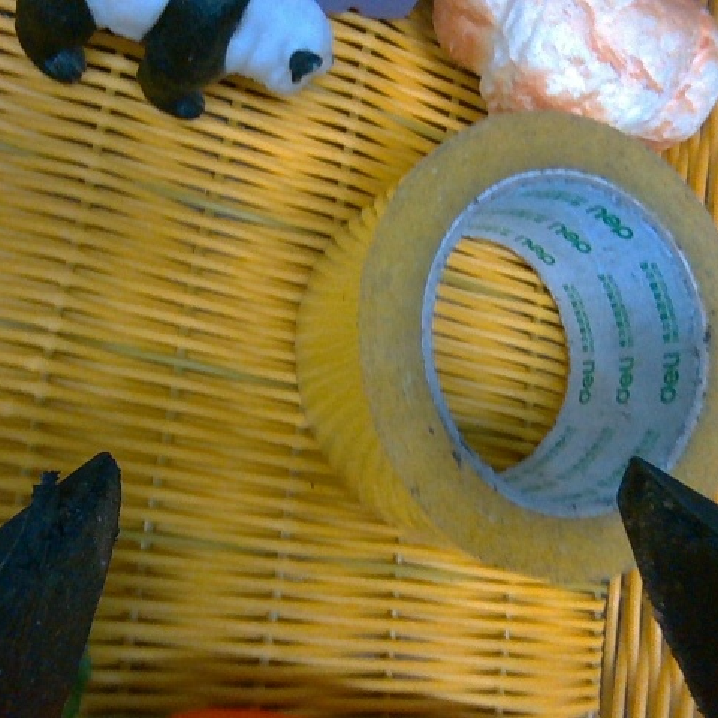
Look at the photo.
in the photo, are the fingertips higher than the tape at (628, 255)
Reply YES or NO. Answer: NO
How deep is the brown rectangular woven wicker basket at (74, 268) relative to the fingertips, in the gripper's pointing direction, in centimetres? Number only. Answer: 6.4
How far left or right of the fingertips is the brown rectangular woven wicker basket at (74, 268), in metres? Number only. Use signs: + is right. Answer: -0.069
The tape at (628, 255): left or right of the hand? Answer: right
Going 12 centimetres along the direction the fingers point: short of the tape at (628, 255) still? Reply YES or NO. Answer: NO
